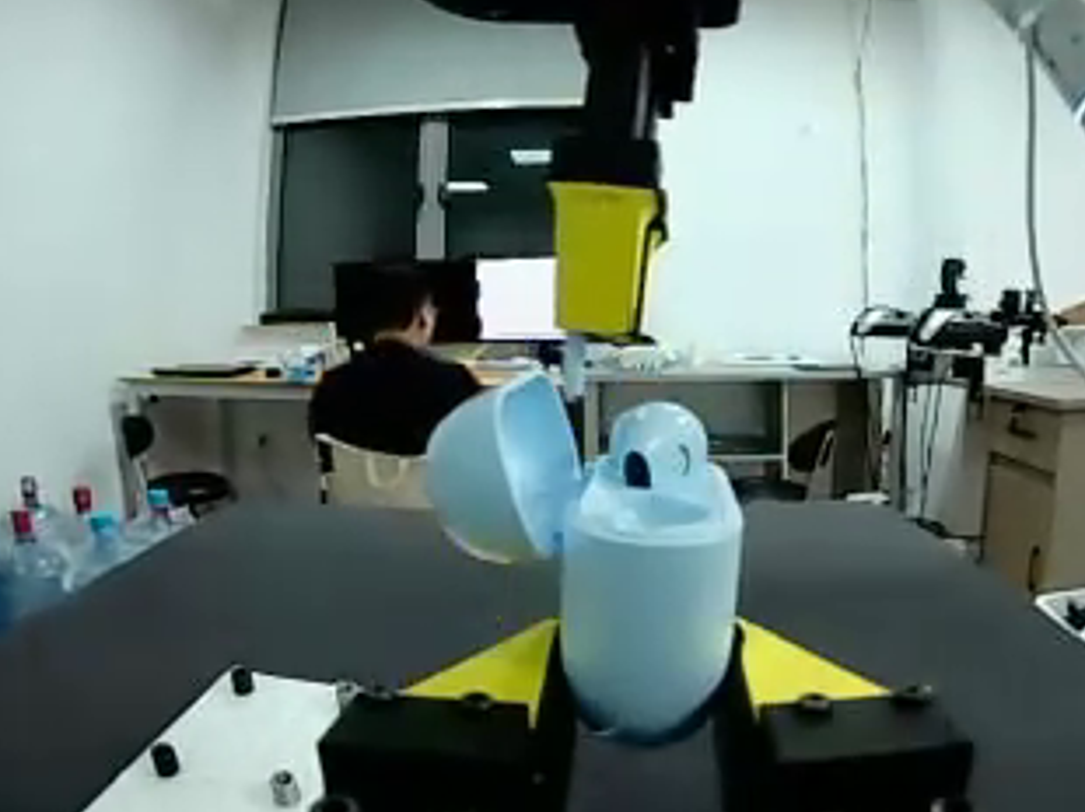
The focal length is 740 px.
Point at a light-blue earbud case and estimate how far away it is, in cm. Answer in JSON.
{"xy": [652, 586], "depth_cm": 9.4}
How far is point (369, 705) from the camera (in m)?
0.081
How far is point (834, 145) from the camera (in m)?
2.905
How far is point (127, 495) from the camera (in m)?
2.146
